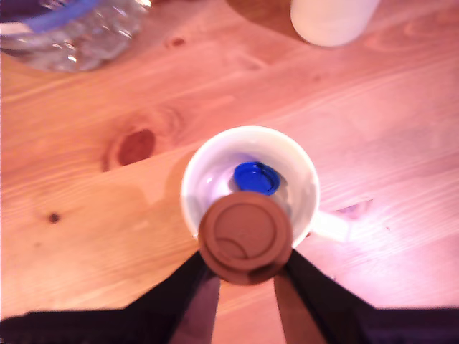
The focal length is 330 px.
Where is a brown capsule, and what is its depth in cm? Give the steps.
Location: (245, 237)
Opposite edges: (245, 191), (245, 284)
Size in pixels = 284 - 191 = 93 px
True size ≈ 2.6 cm
Depth = focal length · true size / size in pixels = 330 · 2.6 / 93 = 9.2 cm
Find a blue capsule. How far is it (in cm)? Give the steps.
Location: (255, 178)
Opposite edges: (234, 173), (280, 182)
Size in pixels = √((280 - 234)² + (182 - 173)²) = 47 px
True size ≈ 3.8 cm
Depth = focal length · true size / size in pixels = 330 · 3.8 / 47 = 26.7 cm
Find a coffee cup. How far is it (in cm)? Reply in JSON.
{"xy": [214, 161], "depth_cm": 23.3}
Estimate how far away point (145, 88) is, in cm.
30.2
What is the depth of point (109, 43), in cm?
28.9
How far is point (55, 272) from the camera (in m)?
0.28
